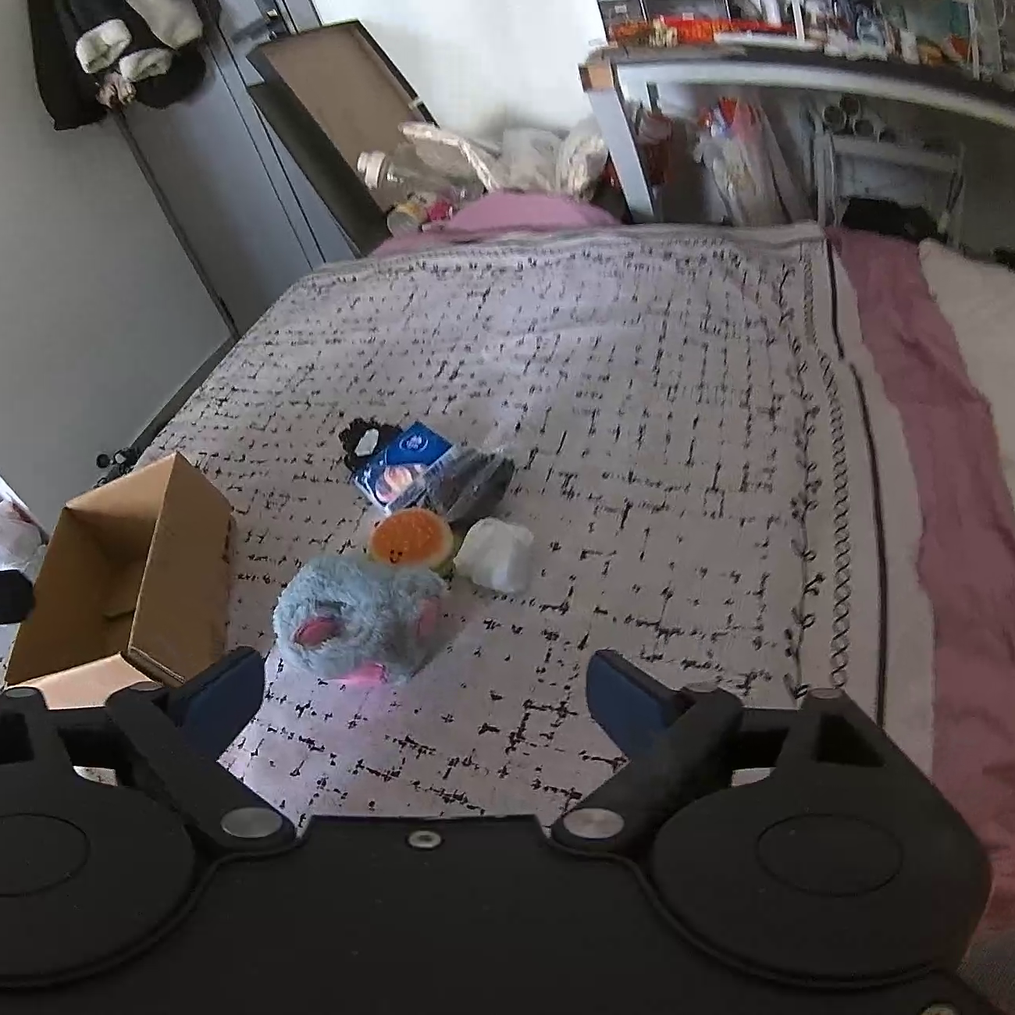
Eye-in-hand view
Swinging the camera to the right, is the box at (119,554) lost from view later or earlier than the middle of the current shot?
Answer: earlier
To back away from the plush, should the gripper move toward the right or left side of the image?
Answer: right
Would you be wrong to say the box at (119,554) is in neither the centre nor the right of the picture?
Answer: no
